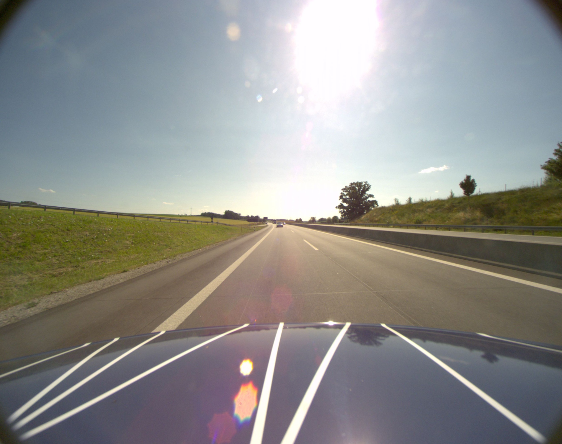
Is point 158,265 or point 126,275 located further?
point 158,265

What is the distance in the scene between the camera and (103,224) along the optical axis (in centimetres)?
1356

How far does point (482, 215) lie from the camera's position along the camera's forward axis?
25.7 meters

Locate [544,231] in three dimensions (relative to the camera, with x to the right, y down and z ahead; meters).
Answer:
(24.47, 0.68, 18.41)

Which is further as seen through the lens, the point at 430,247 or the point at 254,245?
the point at 254,245

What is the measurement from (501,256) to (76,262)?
52.5 ft

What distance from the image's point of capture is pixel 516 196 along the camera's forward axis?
81.2 ft

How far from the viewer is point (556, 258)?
4.73 meters

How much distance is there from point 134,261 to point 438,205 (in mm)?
45691

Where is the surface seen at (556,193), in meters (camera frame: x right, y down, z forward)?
(29.90, -3.35, 21.47)

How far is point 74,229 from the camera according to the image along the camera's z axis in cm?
1104

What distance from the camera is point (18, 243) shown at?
8.25m

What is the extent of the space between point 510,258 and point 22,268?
16.1 meters

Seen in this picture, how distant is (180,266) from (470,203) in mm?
39924

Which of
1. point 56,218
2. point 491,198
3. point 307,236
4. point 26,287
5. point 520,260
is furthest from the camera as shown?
point 491,198

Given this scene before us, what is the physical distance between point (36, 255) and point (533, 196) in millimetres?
42453

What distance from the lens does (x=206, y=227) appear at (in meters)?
30.7

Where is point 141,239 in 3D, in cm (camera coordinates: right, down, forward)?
(-998, 111, 1397)

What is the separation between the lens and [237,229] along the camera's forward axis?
1768 inches

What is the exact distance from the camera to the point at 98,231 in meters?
12.1

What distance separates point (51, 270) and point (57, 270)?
15 cm

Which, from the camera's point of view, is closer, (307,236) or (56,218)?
(56,218)

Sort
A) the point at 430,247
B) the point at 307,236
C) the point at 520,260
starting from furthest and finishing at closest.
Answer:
the point at 307,236, the point at 430,247, the point at 520,260
